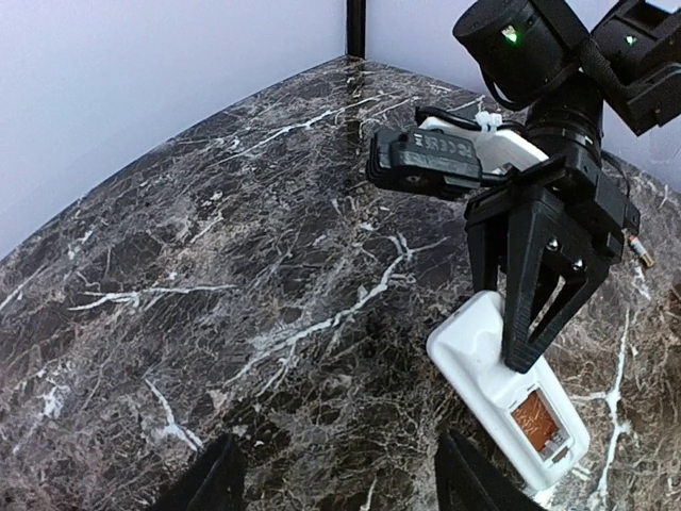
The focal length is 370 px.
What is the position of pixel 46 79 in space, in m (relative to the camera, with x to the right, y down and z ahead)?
(-0.343, -0.213, 0.308)

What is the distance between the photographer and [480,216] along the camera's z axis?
0.662 feet

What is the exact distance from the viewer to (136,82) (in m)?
0.412

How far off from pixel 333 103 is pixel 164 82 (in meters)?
0.253

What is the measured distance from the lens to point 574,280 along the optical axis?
0.165 meters

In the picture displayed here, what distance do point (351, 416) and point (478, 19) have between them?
26.0 centimetres

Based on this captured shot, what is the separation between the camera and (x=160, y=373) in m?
0.246

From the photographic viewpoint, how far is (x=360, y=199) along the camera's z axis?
14.40 inches

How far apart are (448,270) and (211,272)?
20.6 centimetres

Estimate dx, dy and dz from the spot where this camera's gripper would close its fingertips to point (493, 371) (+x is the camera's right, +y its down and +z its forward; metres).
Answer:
(0.077, 0.002, 0.070)

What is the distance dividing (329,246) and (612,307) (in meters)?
0.275

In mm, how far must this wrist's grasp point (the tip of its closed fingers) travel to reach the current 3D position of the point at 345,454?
137

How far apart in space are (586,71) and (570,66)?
0.69 inches

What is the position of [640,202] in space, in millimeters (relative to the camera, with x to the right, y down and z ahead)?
(413, -72, 364)

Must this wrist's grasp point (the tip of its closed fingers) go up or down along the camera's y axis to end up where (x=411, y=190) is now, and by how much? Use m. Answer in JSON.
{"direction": "up", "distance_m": 0.089}

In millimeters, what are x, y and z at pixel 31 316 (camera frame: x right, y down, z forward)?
(-300, 60, 276)

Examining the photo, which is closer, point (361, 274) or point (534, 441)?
point (534, 441)

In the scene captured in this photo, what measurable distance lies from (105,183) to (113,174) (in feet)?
0.094

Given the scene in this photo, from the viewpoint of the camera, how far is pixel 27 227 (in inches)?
14.46

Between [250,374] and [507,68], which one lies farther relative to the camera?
[250,374]

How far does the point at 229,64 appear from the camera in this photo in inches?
20.36

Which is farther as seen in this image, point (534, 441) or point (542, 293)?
point (542, 293)

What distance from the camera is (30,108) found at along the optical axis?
30.9cm

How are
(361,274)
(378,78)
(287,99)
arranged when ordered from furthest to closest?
1. (378,78)
2. (287,99)
3. (361,274)

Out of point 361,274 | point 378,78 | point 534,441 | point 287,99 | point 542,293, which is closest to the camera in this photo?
point 534,441

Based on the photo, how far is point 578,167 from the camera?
0.456ft

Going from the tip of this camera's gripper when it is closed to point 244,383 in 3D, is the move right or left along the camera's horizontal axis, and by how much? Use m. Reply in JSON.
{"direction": "left", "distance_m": 0.064}
